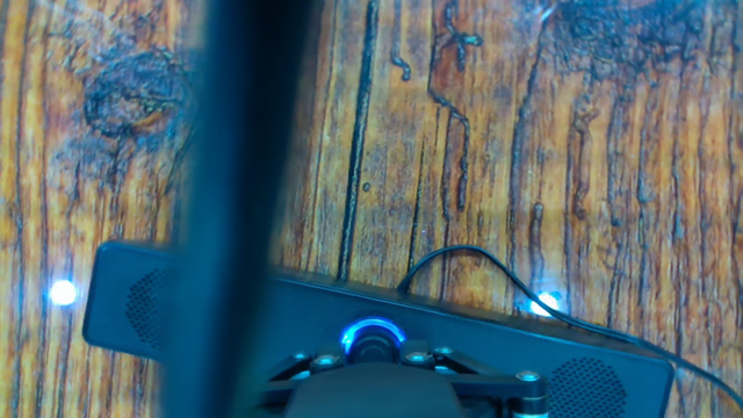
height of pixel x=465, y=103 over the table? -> Around 0.0 centimeters.
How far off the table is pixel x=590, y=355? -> Around 6.2 centimeters.
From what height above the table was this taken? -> Around 34.7 centimeters.
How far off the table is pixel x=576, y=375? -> Around 6.1 centimeters.
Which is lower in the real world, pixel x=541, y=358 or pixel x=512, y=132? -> Pixel x=512, y=132.
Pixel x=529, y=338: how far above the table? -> Around 6.1 centimeters.
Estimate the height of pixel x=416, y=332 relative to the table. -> Around 6.0 centimeters.
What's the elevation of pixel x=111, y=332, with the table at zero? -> Around 5.6 centimeters.
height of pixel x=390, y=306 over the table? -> Around 6.0 centimeters.
